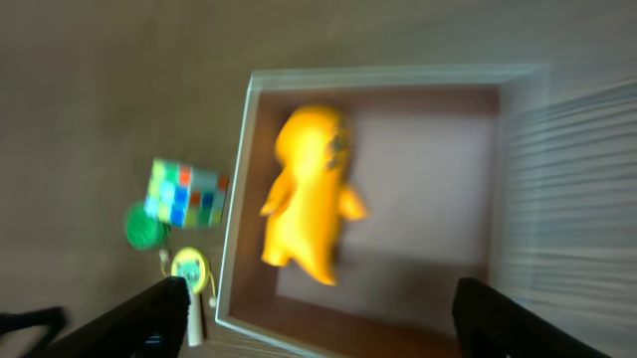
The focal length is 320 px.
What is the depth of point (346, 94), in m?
0.246
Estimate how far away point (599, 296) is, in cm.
22.9
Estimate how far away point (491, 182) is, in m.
0.263
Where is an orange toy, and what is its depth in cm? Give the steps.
Position in the image: (313, 198)
Opposite edges: (302, 266), (336, 110)
Size in pixels = √((336 − 302)² + (266 − 110)²) = 160 px
Real size ≈ 13.4 cm
Distance = focal length × real size / size in pixels = 320 × 13.4 / 160 = 26.8 cm
